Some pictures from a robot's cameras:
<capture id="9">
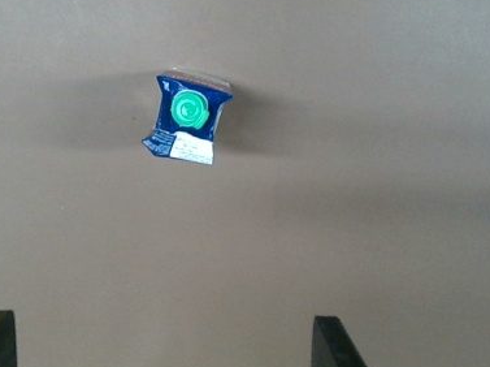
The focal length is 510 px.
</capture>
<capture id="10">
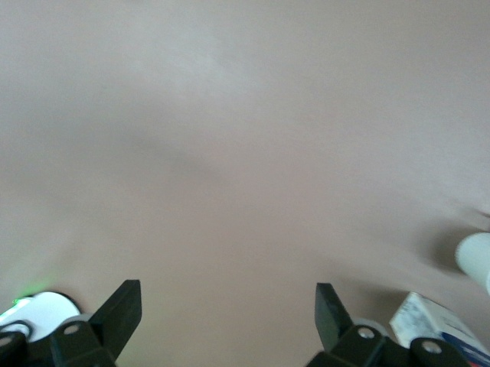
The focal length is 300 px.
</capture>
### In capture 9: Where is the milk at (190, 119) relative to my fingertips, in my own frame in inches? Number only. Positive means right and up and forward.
(0.2, 2.6, 11.4)

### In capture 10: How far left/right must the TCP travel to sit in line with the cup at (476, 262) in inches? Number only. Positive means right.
13.2

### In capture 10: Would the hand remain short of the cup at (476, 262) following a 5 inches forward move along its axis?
Yep.

